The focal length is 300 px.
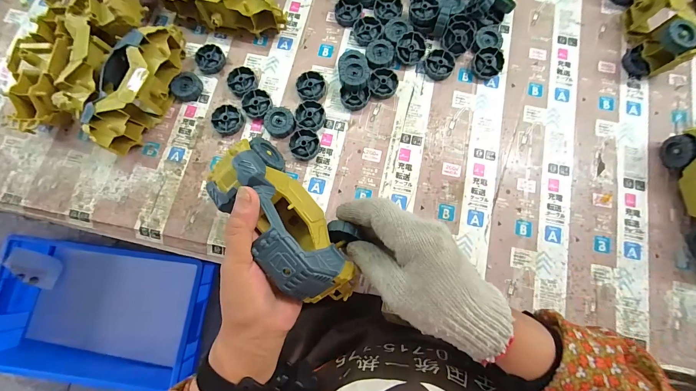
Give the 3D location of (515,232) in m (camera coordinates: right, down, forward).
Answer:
(0.205, 0.045, 0.364)

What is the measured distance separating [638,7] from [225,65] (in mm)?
561

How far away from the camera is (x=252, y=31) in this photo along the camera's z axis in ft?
1.350

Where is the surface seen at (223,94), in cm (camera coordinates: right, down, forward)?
(-17.0, -13.8, 40.8)

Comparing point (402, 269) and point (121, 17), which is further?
point (121, 17)

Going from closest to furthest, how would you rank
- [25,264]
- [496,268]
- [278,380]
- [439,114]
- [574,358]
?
[574,358]
[278,380]
[496,268]
[439,114]
[25,264]

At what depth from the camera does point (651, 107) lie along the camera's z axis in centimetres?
39.1

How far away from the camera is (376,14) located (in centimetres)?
41.3

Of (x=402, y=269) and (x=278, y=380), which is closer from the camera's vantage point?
(x=402, y=269)

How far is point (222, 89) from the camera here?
1.343 ft

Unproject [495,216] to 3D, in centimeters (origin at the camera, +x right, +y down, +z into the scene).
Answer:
(18.1, 2.5, 36.7)

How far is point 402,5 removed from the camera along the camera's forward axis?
41.4cm

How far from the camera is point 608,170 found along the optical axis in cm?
37.8

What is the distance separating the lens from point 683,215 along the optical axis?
36.0 cm

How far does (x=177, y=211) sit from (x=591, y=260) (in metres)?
0.509

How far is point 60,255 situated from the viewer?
1.058m

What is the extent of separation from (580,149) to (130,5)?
1.972 ft

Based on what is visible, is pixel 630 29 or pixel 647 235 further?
pixel 630 29

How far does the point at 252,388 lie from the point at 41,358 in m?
1.253

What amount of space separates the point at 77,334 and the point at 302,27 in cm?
127.2

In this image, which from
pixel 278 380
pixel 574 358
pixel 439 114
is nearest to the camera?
pixel 574 358

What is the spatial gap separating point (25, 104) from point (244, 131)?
0.861 feet

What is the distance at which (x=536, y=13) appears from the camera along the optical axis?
1.394 feet
